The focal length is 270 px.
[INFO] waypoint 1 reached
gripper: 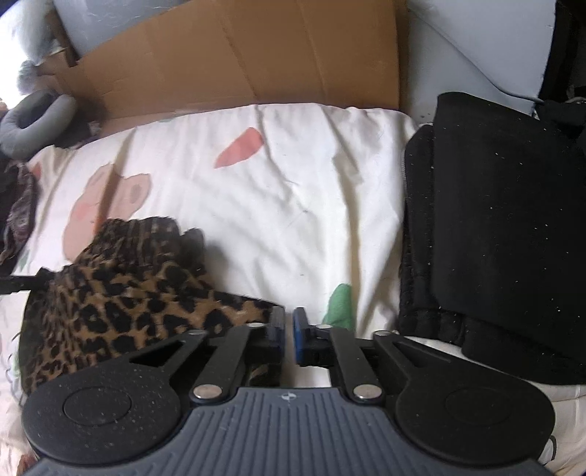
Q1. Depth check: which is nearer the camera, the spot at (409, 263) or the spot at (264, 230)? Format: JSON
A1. {"value": "spot at (409, 263)"}

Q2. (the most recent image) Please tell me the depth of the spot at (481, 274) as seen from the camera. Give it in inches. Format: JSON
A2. {"value_in": 6.3}

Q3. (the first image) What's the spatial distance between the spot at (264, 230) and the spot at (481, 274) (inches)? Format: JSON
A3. {"value_in": 7.3}

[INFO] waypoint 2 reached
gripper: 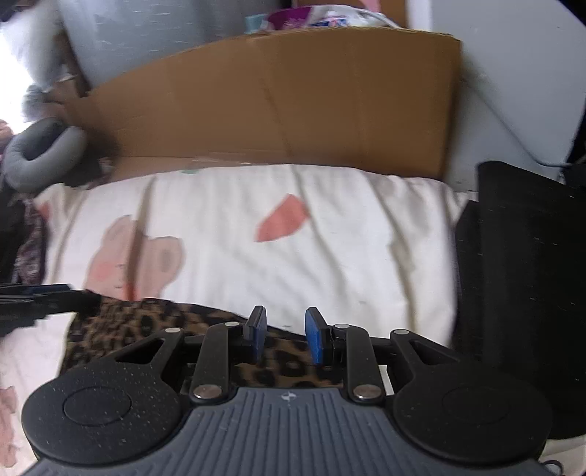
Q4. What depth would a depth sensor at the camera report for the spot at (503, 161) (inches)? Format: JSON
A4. {"value_in": 10.2}

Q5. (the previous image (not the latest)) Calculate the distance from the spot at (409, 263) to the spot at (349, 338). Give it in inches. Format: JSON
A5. {"value_in": 5.3}

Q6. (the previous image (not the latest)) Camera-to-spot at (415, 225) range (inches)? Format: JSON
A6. {"value_in": 8.2}

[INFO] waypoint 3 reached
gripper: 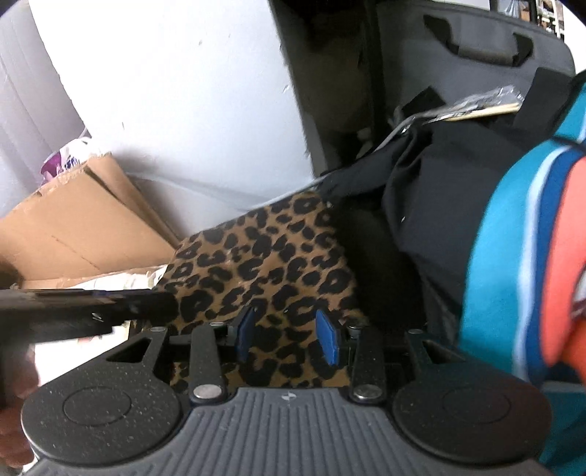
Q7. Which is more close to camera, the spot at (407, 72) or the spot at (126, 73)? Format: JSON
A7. {"value": "spot at (126, 73)"}

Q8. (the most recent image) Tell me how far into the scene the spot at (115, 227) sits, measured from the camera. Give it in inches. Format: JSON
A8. {"value_in": 11.6}

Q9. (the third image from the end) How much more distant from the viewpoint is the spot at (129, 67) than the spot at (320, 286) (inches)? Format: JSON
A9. {"value_in": 6.7}

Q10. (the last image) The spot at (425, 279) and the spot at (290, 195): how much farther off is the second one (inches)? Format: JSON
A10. {"value_in": 2.3}

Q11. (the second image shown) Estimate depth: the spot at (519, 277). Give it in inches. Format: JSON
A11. {"value_in": 7.4}

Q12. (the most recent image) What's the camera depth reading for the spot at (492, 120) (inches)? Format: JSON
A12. {"value_in": 10.0}

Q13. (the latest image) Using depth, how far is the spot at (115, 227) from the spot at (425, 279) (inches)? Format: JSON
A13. {"value_in": 14.6}

